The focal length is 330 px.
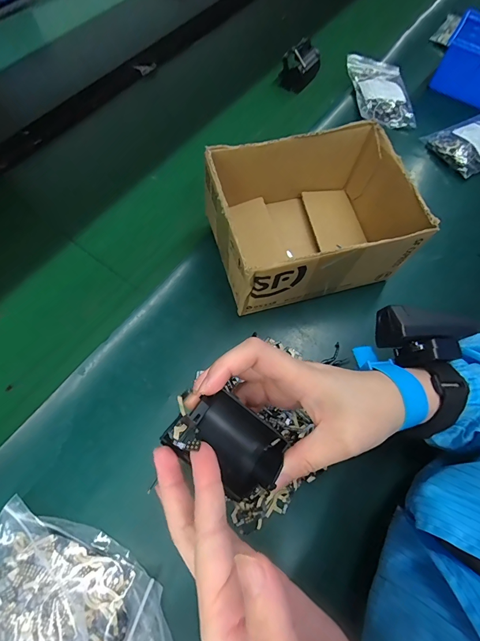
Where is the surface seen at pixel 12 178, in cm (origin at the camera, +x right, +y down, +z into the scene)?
(-33.4, -20.8, 48.6)

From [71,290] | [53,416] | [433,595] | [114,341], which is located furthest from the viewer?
[71,290]

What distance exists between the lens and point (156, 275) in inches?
16.37

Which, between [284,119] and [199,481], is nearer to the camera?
[199,481]

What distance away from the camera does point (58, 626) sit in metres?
0.253

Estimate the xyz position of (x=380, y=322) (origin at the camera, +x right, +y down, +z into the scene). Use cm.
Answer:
(11.3, 0.2, 26.6)

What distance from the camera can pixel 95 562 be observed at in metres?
0.275

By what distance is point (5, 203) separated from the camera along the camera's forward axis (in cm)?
48.8

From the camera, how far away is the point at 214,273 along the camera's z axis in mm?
395

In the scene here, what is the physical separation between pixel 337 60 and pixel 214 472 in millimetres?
674

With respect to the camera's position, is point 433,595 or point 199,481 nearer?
point 199,481

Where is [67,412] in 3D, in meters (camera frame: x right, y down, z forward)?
(-0.168, 0.090, 0.324)

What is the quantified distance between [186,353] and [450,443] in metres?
0.251

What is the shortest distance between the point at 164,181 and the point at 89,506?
0.398 m

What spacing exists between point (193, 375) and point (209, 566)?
199 mm

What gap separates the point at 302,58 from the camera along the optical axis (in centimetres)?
54.1

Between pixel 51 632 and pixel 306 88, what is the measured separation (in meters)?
0.749

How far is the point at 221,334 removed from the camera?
0.366 m

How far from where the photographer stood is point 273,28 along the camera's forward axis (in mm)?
515

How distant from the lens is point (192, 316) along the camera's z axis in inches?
14.59

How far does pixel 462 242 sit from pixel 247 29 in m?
0.459

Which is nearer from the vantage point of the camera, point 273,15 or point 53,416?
point 53,416

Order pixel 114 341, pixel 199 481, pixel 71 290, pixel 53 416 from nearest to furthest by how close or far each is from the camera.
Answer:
pixel 199 481
pixel 53 416
pixel 114 341
pixel 71 290
